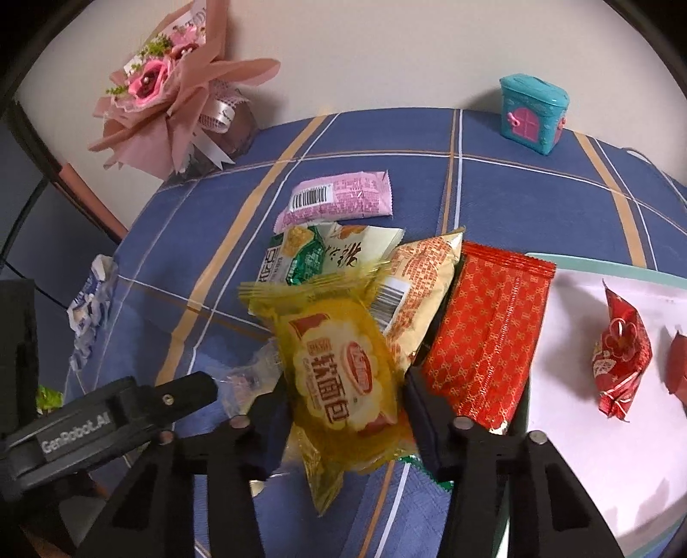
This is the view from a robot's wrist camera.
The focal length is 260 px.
<question>Estimate the camera's range to the surface at (293, 407).</question>
<answer>9.9 cm</answer>
<question>quick q: the surface at (379, 168) under 50 cm from the cam?</question>
<answer>yep</answer>
<question>How far back from the lens is the teal toy house at (533, 114)?</question>
<answer>18.4 cm</answer>
<question>Report the depth value at the red packet at (485, 339).</question>
<answer>12.3 cm</answer>
<question>What is the Euclidean distance between the teal toy house at (533, 114) and the cream-orange packet at (421, 292)?</question>
<answer>26.8 cm</answer>
